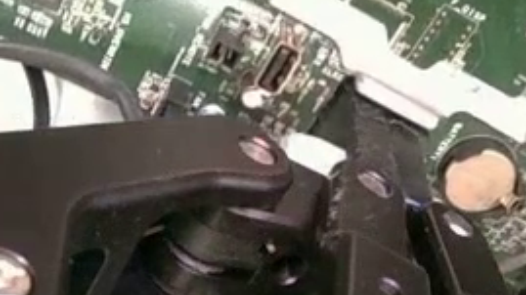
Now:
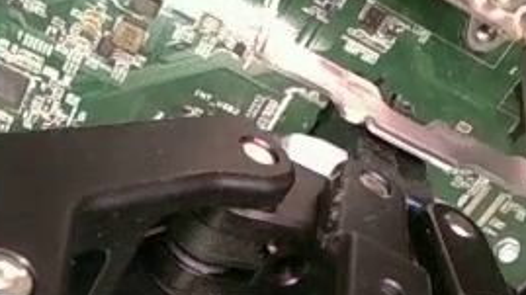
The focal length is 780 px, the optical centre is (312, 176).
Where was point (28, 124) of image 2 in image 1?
[67, 27]
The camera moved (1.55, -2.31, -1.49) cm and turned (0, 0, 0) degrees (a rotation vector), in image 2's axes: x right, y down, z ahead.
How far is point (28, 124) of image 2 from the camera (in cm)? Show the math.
Same point in image 1: (67, 27)
Lens distortion: small
Without the rotation = (67, 27) rotated by (0, 0, 0) degrees = (67, 27)
Parallax in y = 27 - 124 = -97 px
Pixels from centre = 27 - 176 = -149 px
Depth = (focal length * move down - pixels from centre * move ahead) / parallax = (780 * (-2.31) - (-149) * (-1.49)) / (-97) = (-1801.8 - 222.01) / (-97) = -2023.81 / (-97) = 20.9 cm
